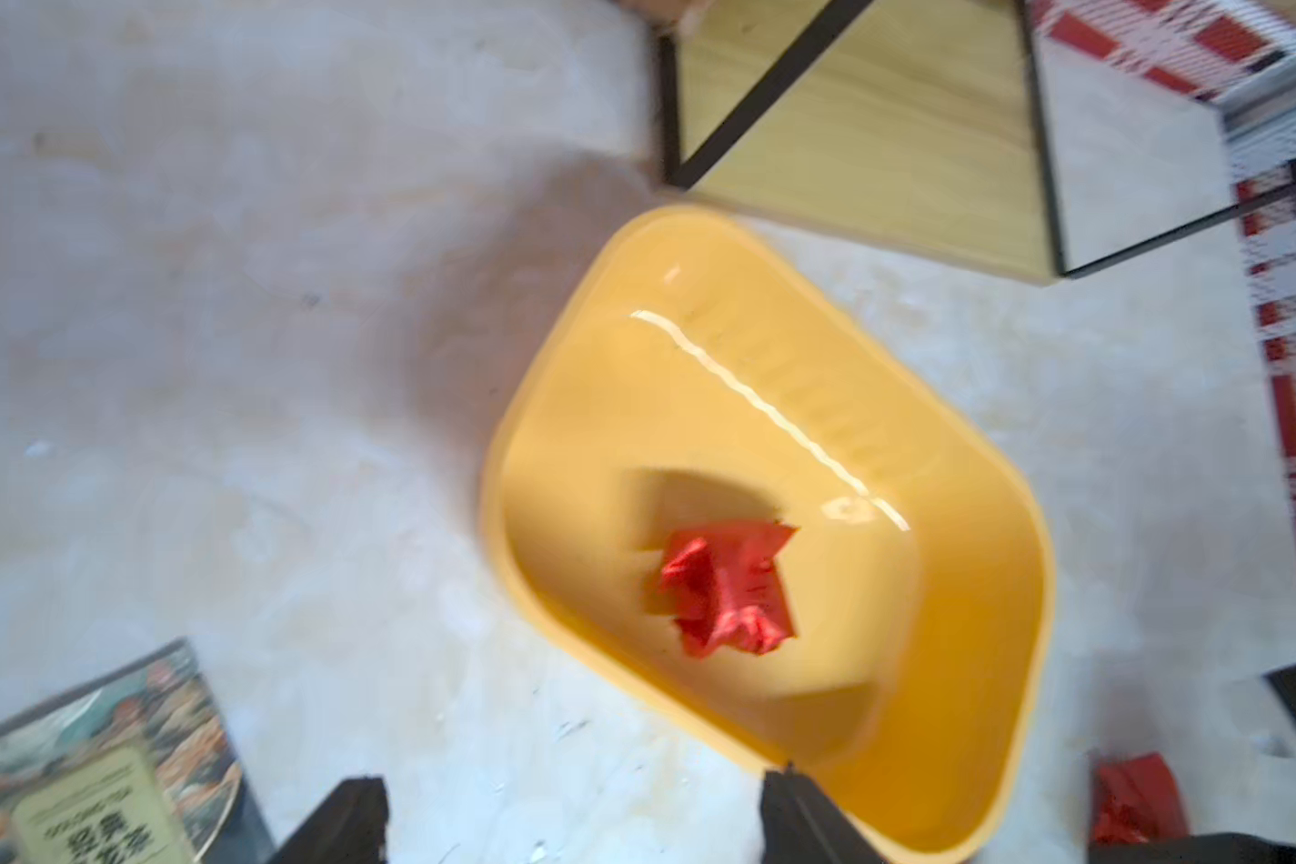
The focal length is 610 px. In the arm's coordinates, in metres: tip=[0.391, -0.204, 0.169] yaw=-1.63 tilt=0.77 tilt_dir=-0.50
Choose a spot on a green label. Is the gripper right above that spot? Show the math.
Green label: at (98, 828)
Spot straight below the gripper: (418, 686)
Error right in the image ≈ -0.097 m
Error up in the image ≈ -0.036 m
Image right, in the arm's axes = (cos(yaw), sin(yaw)) = (cos(-1.63), sin(-1.63)) = (-0.059, -0.998)
Image up, in the arm's axes = (-sin(yaw), cos(yaw)) = (0.998, -0.059)
Move = error right × image right + error up × image up = -0.097 × (-0.059, -0.998) + (-0.036) × (0.998, -0.059) = (-0.030, 0.099) m
Target = tip + move = (0.391, -0.204) + (-0.030, 0.099) = (0.361, -0.105) m
Length of the move = √((-0.030)² + 0.099²) = 0.103 m
Lined up (within 0.02 m)? 0.103 ≥ 0.02, so no
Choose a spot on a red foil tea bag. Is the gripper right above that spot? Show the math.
Red foil tea bag: at (722, 578)
Spot straight below the gripper: (418, 686)
Error right in the image ≈ 0.115 m
Error up in the image ≈ 0.037 m
Image right, in the arm's axes = (cos(yaw), sin(yaw)) = (cos(-1.63), sin(-1.63)) = (-0.059, -0.998)
Image up, in the arm's axes = (-sin(yaw), cos(yaw)) = (0.998, -0.059)
Move = error right × image right + error up × image up = 0.115 × (-0.059, -0.998) + 0.037 × (0.998, -0.059) = (0.030, -0.117) m
Target = tip + move = (0.391, -0.204) + (0.030, -0.117) = (0.421, -0.321) m
Length of the move = √(0.030² + (-0.117)²) = 0.121 m
Lined up (within 0.02 m)? 0.121 ≥ 0.02, so no
